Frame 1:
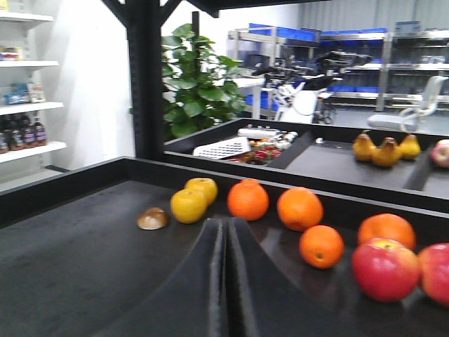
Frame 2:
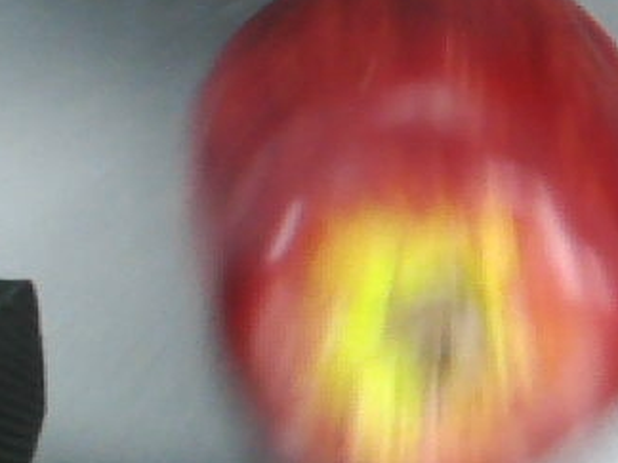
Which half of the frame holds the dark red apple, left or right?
Right

